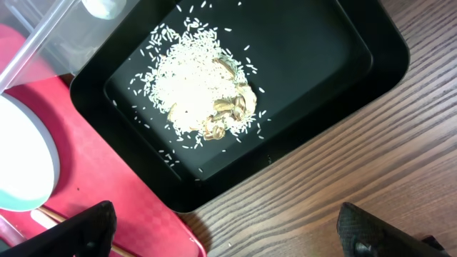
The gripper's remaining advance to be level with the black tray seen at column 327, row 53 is 15.7 cm.
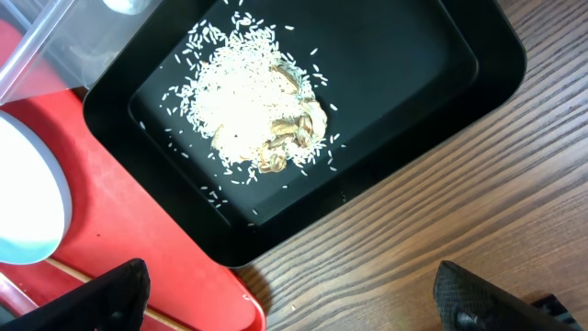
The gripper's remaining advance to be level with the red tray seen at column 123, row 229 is 18.7 cm.
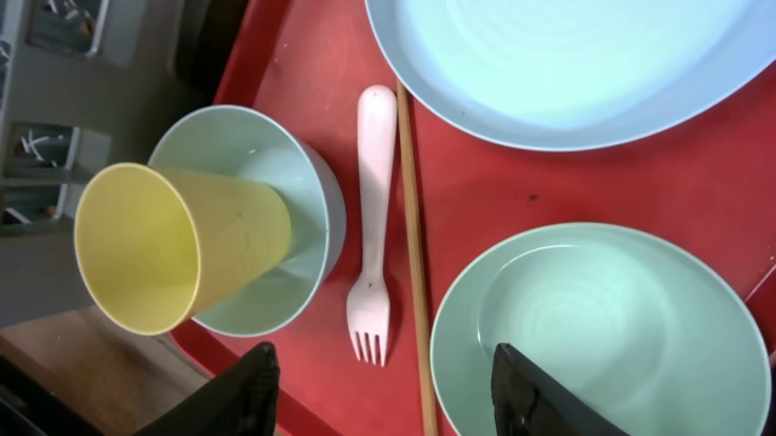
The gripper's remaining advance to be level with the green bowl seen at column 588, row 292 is 8.6 cm.
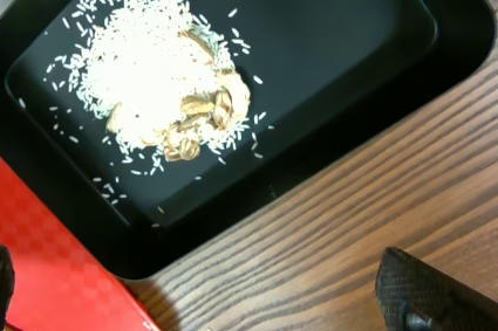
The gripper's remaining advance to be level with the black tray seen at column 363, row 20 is 15.7 cm.
